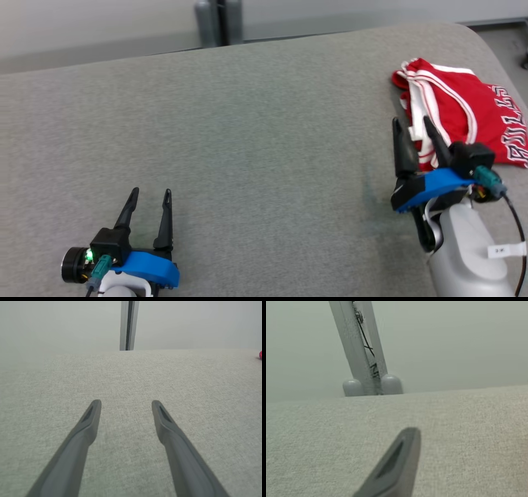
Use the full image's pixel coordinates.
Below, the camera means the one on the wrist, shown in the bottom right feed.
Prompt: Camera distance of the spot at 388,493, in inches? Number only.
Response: 3.3

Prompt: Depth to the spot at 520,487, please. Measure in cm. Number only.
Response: 20.5

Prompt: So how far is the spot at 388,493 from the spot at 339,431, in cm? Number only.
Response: 23.5

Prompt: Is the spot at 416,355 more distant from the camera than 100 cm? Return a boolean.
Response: False

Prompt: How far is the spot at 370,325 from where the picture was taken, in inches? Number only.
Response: 24.8

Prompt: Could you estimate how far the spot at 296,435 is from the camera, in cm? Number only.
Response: 32.0

